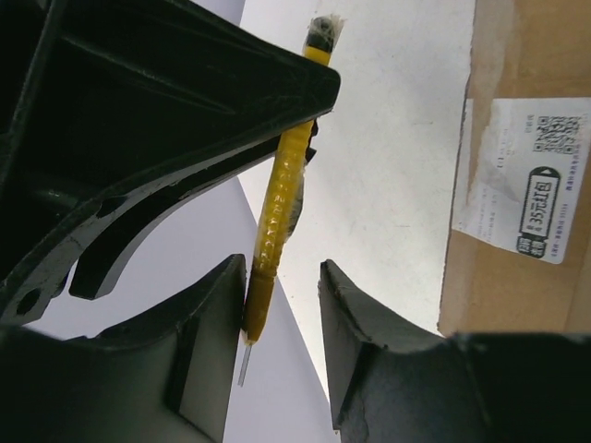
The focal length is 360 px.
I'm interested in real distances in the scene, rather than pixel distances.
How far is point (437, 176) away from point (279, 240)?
22.9cm

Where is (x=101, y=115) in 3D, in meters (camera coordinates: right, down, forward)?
(-0.055, -0.031, 0.102)

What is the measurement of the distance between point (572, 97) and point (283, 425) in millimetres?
563

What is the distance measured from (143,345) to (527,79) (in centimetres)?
19.1

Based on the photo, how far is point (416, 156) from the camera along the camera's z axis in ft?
1.073

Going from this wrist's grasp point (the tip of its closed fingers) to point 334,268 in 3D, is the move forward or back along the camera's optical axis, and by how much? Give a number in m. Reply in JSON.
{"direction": "back", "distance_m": 0.021}

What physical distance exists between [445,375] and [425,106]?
313 millimetres

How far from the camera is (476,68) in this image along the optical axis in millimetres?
187

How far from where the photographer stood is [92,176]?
0.328 ft

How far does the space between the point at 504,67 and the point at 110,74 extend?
0.173m

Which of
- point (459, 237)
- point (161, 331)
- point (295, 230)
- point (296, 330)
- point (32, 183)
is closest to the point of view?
point (161, 331)

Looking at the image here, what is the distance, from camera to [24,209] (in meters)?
0.096

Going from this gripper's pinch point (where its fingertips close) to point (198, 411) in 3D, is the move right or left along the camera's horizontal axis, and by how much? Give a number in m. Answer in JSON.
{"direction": "left", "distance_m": 0.017}

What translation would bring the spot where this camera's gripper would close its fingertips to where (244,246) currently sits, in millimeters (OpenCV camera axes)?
(-87, 23, 532)

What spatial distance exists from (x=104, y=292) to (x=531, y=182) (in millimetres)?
200

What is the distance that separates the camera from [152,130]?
10.5cm

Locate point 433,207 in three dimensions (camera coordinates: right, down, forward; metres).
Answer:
(0.124, -0.016, 0.321)

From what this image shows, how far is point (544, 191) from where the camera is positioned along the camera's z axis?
0.170 metres

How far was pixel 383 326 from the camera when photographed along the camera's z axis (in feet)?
0.267

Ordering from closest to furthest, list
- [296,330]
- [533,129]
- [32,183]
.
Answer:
1. [32,183]
2. [533,129]
3. [296,330]

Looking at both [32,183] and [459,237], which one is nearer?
[32,183]

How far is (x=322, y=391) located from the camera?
0.604m

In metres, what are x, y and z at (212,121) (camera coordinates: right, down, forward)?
(-0.024, -0.031, 0.108)

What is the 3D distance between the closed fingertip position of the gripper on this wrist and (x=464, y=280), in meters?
0.130

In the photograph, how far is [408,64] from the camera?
1.035 ft

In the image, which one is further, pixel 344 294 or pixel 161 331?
pixel 344 294

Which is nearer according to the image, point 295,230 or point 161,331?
point 161,331
